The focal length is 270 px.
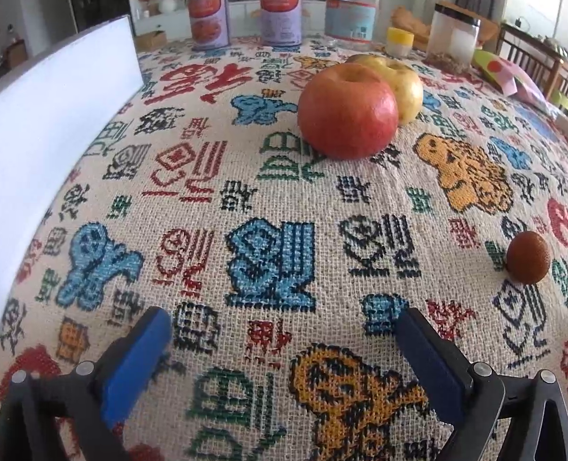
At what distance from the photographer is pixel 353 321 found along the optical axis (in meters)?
0.11

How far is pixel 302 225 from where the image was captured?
143 mm

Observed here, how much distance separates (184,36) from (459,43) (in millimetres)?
2741

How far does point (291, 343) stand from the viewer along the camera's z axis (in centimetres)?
10.6

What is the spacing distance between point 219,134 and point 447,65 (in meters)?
0.40

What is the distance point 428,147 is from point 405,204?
3.03 inches

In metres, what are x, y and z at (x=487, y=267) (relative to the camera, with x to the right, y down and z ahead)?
(0.118, 0.021, 0.125)

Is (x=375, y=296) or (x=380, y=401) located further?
(x=375, y=296)

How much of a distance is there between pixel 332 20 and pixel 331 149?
330mm

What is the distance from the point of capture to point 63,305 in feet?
0.36

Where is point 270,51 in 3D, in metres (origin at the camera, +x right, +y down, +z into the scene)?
(-0.019, -0.256, 0.329)

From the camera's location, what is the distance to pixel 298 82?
0.26 meters

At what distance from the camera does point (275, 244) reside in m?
0.14

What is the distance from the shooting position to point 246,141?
0.19m

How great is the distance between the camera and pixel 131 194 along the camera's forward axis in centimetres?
15.8

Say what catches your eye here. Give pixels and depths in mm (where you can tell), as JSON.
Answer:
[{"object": "patterned woven tablecloth", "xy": [276, 215], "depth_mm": 147}, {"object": "red apple", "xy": [348, 111], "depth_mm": 137}, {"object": "small brown-orange round fruit", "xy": [527, 258]}, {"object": "yellow apple", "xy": [400, 81], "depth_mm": 171}, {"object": "box", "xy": [20, 153]}]
